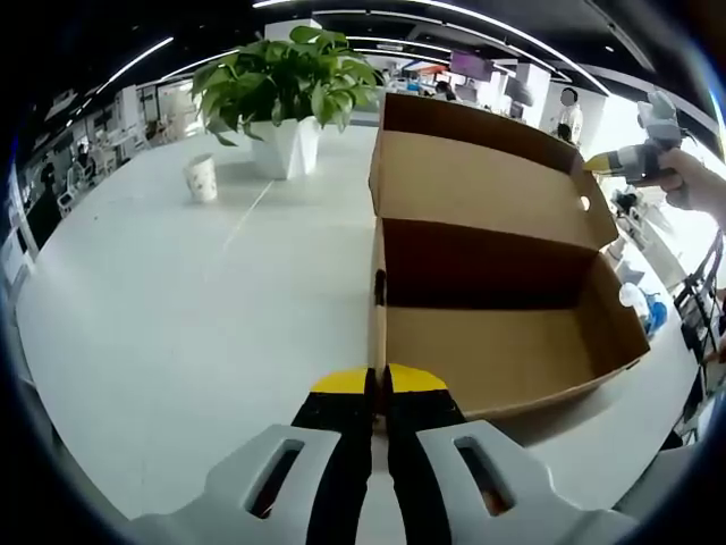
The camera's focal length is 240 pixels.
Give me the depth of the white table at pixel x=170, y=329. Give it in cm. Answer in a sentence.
In camera coordinates, the white table at pixel x=170, y=329 has a depth of 18.7 centimeters.
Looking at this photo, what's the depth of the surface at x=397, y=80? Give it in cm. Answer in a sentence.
The surface at x=397, y=80 has a depth from the camera of 449.7 centimeters.
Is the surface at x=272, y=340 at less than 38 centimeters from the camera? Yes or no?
Yes
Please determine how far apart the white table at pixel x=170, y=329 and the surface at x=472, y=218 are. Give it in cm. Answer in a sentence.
The vector from the white table at pixel x=170, y=329 to the surface at x=472, y=218 has a length of 33.1 centimeters.
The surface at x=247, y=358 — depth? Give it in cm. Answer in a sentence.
The surface at x=247, y=358 lies at roughly 18.7 centimeters from the camera.
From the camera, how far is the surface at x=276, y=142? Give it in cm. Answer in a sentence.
The surface at x=276, y=142 lies at roughly 38.1 centimeters from the camera.
